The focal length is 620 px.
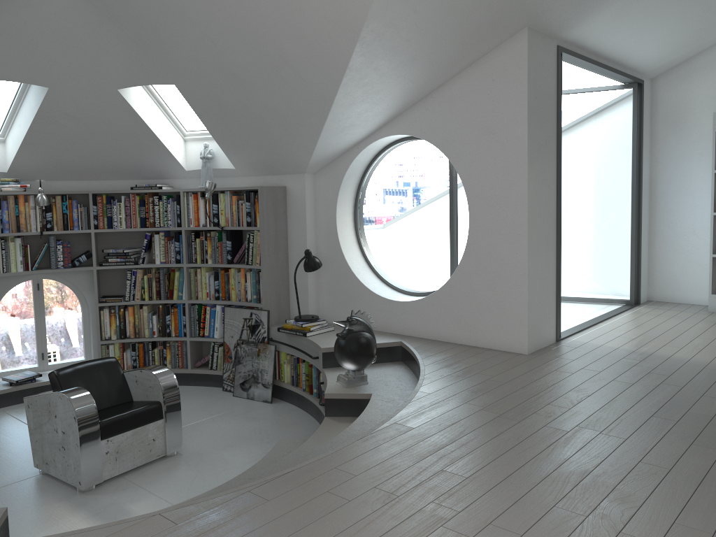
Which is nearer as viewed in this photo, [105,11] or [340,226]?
[105,11]

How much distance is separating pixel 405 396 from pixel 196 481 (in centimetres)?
155

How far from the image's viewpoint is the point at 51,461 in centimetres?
431

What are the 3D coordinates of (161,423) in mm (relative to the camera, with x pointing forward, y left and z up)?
(4590, 1458, -1285)

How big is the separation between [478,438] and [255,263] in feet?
11.4

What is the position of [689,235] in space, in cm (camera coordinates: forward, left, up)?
(668, -358, 16)

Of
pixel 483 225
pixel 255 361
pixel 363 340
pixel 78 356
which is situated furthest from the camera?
pixel 78 356

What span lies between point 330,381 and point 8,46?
3.57 metres

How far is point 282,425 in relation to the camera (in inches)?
208

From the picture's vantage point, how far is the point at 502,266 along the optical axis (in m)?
4.83

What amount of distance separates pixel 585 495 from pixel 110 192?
17.5ft

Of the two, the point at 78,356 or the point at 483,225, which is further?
the point at 78,356

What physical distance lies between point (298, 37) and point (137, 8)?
1.29 metres

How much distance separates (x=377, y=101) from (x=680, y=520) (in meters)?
3.58

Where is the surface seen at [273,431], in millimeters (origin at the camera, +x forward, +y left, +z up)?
(5151, 706, -1511)

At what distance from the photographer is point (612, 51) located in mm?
5603

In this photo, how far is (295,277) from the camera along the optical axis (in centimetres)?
564

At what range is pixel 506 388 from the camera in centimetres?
393

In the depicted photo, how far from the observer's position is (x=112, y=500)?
402 cm

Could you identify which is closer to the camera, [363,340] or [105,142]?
[363,340]

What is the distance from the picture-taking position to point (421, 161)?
35769mm

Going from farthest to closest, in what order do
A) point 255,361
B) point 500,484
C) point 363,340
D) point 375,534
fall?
1. point 255,361
2. point 363,340
3. point 500,484
4. point 375,534

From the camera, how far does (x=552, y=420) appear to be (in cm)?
336
